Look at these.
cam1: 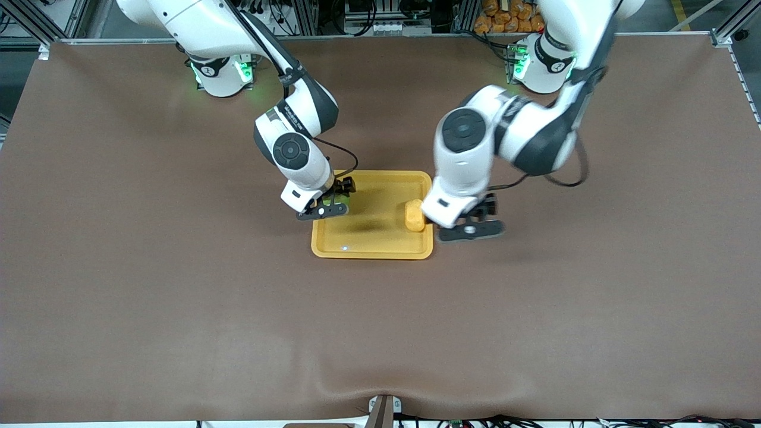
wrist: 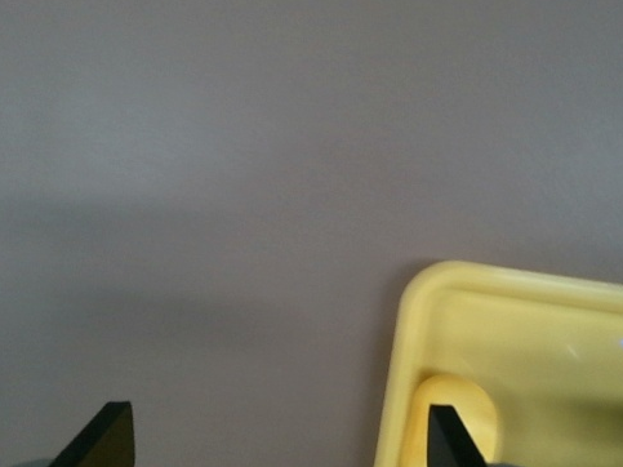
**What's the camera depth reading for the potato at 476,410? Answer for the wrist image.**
The camera is 31.4 centimeters from the potato at 476,410.

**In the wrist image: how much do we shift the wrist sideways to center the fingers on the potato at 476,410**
About 11.4 centimeters right.

